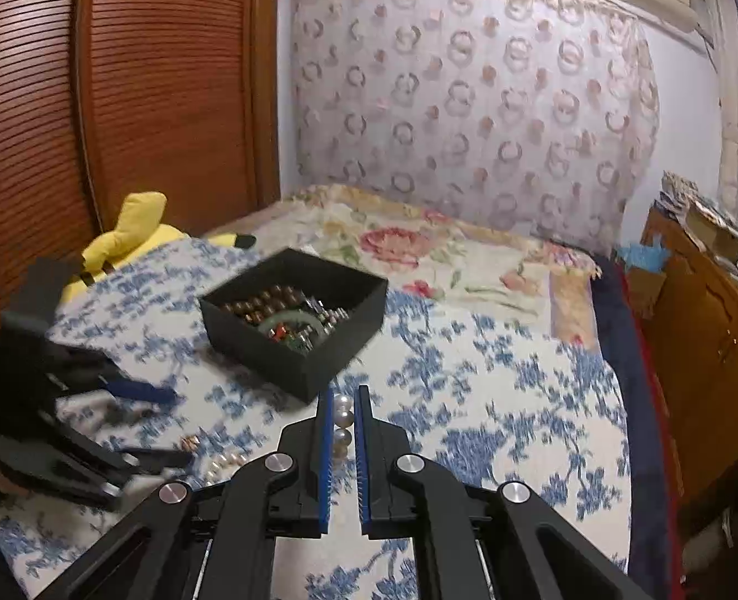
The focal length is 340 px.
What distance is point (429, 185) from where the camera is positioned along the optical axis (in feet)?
6.727

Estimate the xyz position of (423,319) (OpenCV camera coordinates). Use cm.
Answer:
(6.0, 2.2, 37.1)

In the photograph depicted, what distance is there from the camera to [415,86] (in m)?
1.741

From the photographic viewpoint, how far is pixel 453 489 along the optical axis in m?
0.069

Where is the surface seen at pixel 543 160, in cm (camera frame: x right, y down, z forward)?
(103.6, -81.8, 168.9)

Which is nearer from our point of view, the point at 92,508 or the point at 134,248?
the point at 92,508

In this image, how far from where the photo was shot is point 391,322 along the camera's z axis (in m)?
0.363

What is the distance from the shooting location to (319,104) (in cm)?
199.3

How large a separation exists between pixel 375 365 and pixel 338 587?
0.646 ft

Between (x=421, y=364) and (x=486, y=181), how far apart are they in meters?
1.899

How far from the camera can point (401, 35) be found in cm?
157.9

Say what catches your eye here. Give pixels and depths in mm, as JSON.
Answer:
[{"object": "yellow plush toy", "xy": [135, 232], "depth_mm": 614}, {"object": "box", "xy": [300, 321], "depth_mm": 321}]

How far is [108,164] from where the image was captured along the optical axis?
68.9cm

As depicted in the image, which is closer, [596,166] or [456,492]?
[456,492]

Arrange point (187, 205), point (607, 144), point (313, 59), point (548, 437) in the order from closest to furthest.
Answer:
point (548, 437) < point (187, 205) < point (607, 144) < point (313, 59)

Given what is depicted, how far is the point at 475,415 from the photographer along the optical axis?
0.868 ft

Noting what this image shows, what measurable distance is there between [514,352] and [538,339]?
0.155 feet

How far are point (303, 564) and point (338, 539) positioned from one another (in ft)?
0.095
